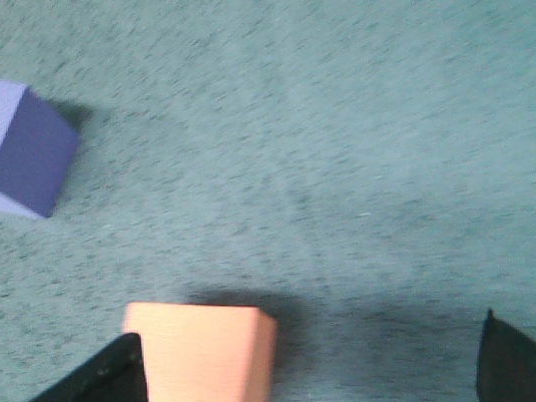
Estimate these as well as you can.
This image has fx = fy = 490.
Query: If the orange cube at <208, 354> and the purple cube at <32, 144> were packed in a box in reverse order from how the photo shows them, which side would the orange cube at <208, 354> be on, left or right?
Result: left
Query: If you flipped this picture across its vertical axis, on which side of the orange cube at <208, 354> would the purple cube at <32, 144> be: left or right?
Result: right
